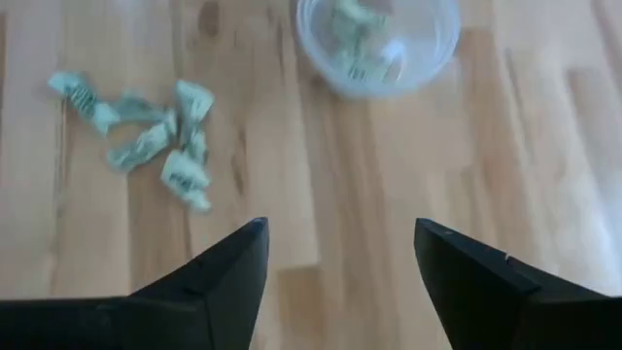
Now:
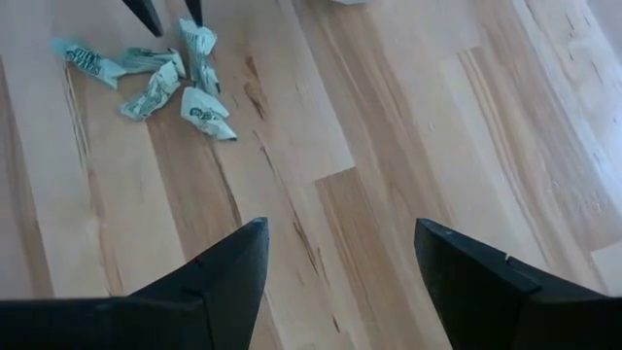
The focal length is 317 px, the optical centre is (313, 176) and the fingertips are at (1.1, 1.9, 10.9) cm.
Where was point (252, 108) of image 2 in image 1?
[233, 181]
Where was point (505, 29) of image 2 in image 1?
[501, 156]
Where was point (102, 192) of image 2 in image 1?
[67, 234]
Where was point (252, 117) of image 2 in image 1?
[231, 190]
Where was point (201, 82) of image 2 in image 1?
[190, 146]
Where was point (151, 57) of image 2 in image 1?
[145, 112]
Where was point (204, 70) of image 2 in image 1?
[194, 136]
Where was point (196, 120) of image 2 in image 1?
[175, 185]
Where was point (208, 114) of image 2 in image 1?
[188, 182]
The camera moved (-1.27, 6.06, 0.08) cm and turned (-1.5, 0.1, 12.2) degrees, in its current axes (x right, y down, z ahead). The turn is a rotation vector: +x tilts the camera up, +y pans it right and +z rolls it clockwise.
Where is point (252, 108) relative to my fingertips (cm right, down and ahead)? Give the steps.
In image 1: (233, 181)
Lens distortion: small
Without the rotation = (233, 181) rotated by (1.5, -0.1, -12.2) degrees = (234, 190)
Shift in y = 190 - 108 = 82 px
Pixels from centre = 190 - 176 = 14 px
Depth = (focal length * move down - pixels from centre * move ahead) / shift = (317 * 6.06 - 14 * 0.08) / 82 = (1921.02 - 1.12) / 82 = 1919.9 / 82 = 23.4 cm
Right of the camera = (x - centre x) * depth / focal length = (252 - 313) * 23.4 / 317 = -4.5 cm
Down from the camera = (y - centre y) * depth / focal length = (108 - 176) * 23.4 / 317 = -5.0 cm
Offset = (right, down, depth) - fingertips = (-4.5, -5.0, 23.4) - (1.1, 1.9, 10.9) = (-5.6, -6.9, 12.5) cm
Between the fingers? no
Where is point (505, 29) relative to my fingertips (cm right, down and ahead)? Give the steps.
In image 1: (501, 156)
Lens distortion: small
Without the rotation = (501, 156) rotated by (1.5, -0.1, -12.2) degrees = (492, 108)
Shift in y = 108 - 29 = 79 px
Pixels from centre = 108 - 176 = -68 px
Depth = (focal length * move down - pixels from centre * move ahead) / shift = (317 * 6.06 - (-68) * 0.08) / 79 = (1921.02 - (-5.44)) / 79 = 1926.46 / 79 = 24.4 cm
Right of the camera ~ 15.0 cm
Down from the camera ~ -11.5 cm
Offset = (right, down, depth) - fingertips = (15.0, -11.5, 24.4) - (1.1, 1.9, 10.9) = (13.9, -13.4, 13.5) cm
Between the fingers? no
